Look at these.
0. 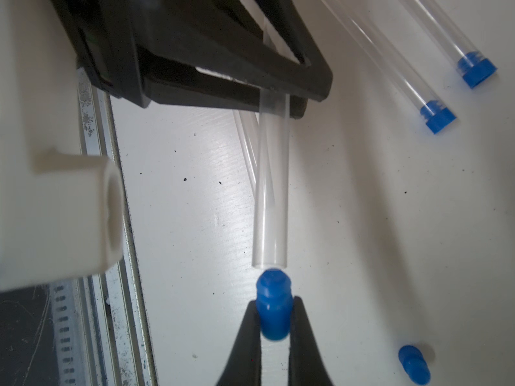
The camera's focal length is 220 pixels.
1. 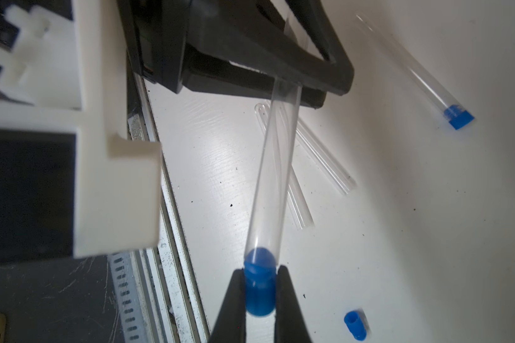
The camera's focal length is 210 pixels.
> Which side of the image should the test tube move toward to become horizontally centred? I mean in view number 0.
Left
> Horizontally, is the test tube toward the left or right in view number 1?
Right
